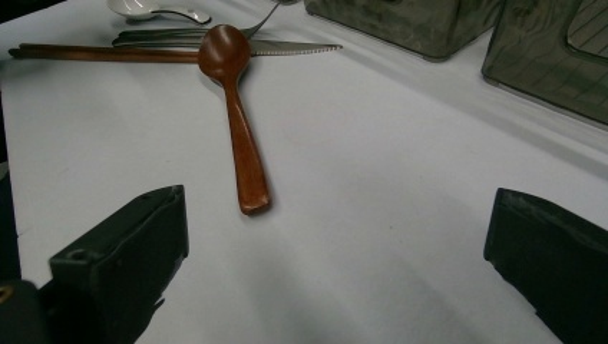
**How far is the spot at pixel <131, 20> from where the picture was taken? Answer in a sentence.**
By my estimate, the spot at pixel <131, 20> is 34.8 centimeters from the camera.

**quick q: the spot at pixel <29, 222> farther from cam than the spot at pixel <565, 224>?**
Yes.

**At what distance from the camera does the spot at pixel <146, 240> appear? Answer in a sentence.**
The image puts the spot at pixel <146, 240> at a depth of 6.3 centimeters.

